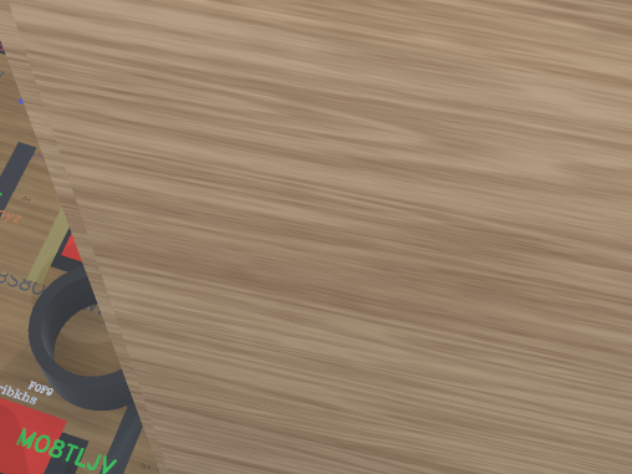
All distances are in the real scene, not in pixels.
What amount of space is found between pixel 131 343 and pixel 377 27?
0.862ft

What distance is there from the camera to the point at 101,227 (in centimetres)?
37.9

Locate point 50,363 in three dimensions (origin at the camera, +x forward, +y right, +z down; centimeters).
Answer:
(73.0, -18.2, 8.7)

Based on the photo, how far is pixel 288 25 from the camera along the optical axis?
25.7cm

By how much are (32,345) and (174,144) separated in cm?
45.7

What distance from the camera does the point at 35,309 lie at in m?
0.748

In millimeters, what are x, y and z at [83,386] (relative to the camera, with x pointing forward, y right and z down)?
(724, -157, 101)

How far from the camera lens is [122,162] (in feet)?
1.094

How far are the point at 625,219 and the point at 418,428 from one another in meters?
0.223

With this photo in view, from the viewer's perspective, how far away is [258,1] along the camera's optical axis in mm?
260

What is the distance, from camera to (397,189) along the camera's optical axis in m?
0.314

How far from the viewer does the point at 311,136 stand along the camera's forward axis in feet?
0.978

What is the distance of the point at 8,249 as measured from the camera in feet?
2.696

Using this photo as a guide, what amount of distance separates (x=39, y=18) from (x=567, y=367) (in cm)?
23.3

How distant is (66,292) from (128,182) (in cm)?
44.1

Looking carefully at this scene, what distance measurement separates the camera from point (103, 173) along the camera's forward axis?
343mm

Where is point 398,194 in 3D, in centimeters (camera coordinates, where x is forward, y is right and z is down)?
(31.6, 2.4, -1.2)
